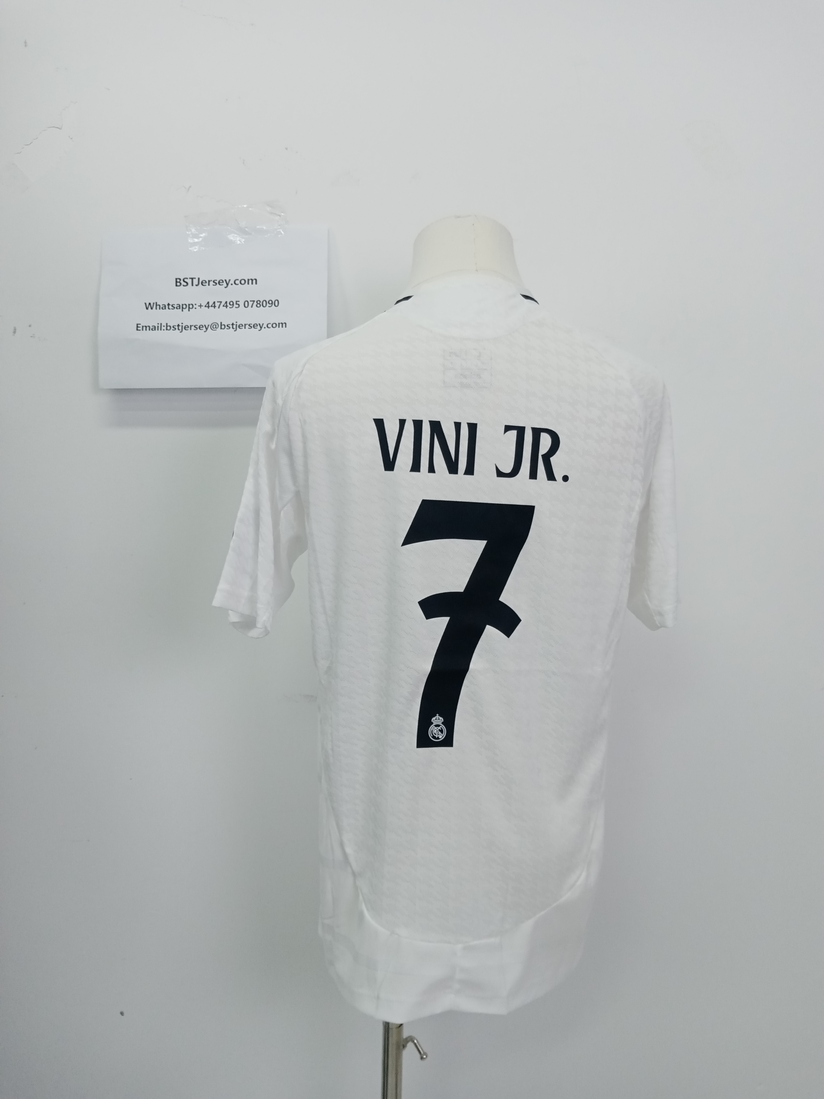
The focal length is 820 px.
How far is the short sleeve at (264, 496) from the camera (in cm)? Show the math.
Endpoints: (307, 357), (241, 630)
Actual size ≈ 31.3 cm
Size in the image = √((307 − 241)² + (630 − 357)²) = 281 px
Depth = focal length × actual size / size in the image = 820 × 31.3 / 281 = 91.3 cm
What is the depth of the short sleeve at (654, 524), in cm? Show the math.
Endpoints: (663, 393), (662, 628)
Actual size ≈ 27.5 cm
Size in the image = √((663 − 662)² + (628 − 393)²) = 235 px
Depth = focal length × actual size / size in the image = 820 × 27.5 / 235 = 96.0 cm
